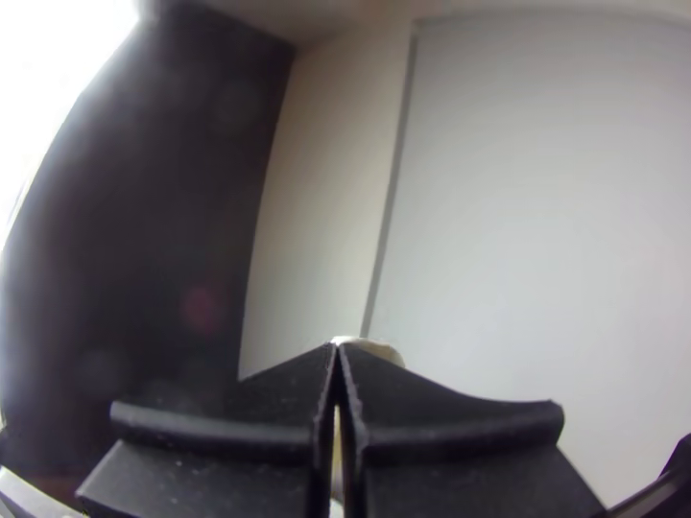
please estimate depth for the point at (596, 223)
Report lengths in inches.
18.7 inches.
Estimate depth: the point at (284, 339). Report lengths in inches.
41.2 inches.
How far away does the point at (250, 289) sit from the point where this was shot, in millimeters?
1217 millimeters.
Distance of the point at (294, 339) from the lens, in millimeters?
1013 millimeters.
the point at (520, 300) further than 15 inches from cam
Yes.
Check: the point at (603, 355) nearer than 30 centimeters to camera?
No.
